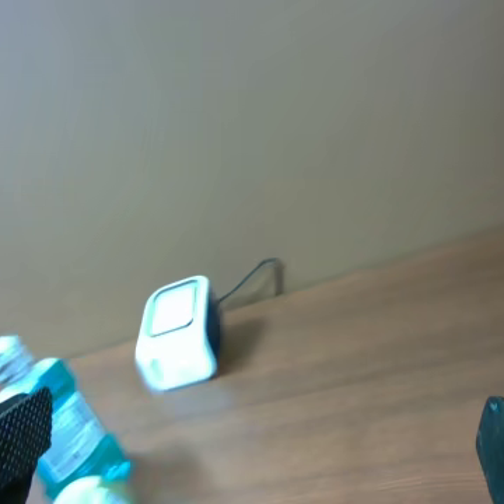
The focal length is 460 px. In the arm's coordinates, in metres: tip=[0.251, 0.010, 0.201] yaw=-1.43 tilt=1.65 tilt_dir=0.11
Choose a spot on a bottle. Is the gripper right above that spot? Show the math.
Bottle: pixel (86, 454)
Where the gripper would land: below the picture
Error right in the picture ≈ -0.247 m
Error up in the picture ≈ 0.252 m
Picture right, in the arm's axes = (cos(yaw), sin(yaw)) = (cos(-1.43), sin(-1.43)) = (0.140, -0.990)
Picture up, in the arm's axes = (-sin(yaw), cos(yaw)) = (0.990, 0.140)
Move = error right × picture right + error up × picture up = -0.247 × (0.140, -0.990) + 0.252 × (0.990, 0.140) = (0.215, 0.280) m
New position = tip + move = (0.251, 0.010) + (0.215, 0.280) = (0.466, 0.290) m
Distance to move = √(0.215² + 0.280²) = 0.353 m
Lined up (within 0.02 m)? 0.353 ≥ 0.02, so no
